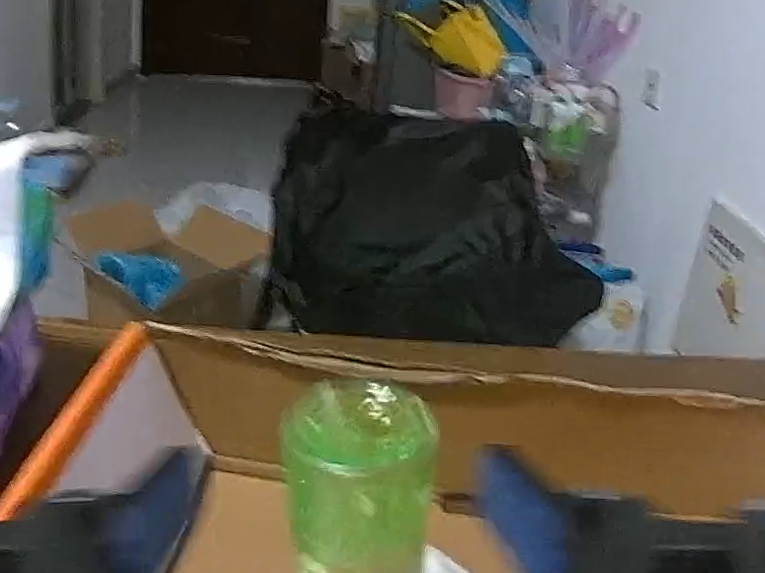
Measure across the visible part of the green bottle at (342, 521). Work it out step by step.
True size ≈ 2.6 cm
Opposite edges: (289, 521), (428, 521)
Apparent size = 428 − 289 = 139 px
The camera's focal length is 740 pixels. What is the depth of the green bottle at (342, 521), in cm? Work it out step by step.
Distance from the camera = focal length × true size ÷ apparent size = 740 × 2.6 ÷ 139 = 13.8 cm
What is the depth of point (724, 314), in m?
1.219
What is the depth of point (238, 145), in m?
3.211
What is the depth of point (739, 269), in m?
1.183
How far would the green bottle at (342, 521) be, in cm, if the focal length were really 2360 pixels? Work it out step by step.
Distance from the camera = focal length × true size ÷ apparent size = 2360 × 2.6 ÷ 139 = 44.1 cm
